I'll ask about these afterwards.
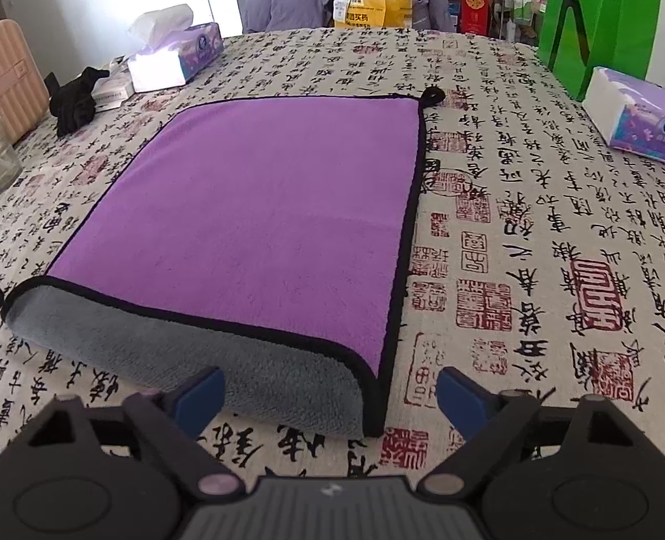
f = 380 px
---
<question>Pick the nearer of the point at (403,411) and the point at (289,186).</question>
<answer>the point at (403,411)</answer>
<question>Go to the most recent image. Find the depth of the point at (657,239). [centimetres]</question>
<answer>23.2 centimeters</answer>
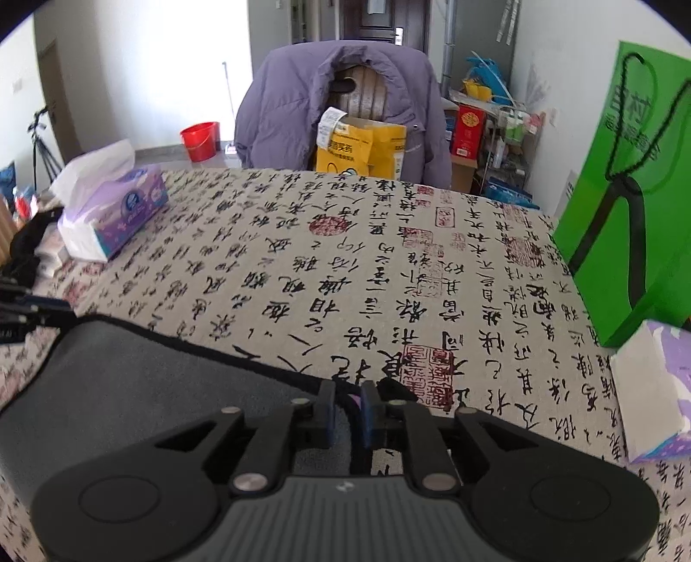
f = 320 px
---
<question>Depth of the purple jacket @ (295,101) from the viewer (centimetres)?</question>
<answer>67.4 centimeters</answer>
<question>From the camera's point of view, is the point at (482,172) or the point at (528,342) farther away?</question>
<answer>the point at (482,172)</answer>
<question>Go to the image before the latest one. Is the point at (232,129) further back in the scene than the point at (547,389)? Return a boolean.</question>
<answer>true</answer>
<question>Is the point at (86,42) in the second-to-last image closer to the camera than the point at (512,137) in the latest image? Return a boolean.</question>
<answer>false</answer>
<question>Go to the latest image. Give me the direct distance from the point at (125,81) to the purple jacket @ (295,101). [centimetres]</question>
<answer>302.9 centimeters</answer>
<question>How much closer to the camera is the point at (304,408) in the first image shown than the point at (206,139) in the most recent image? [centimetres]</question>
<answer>206.6 centimeters</answer>
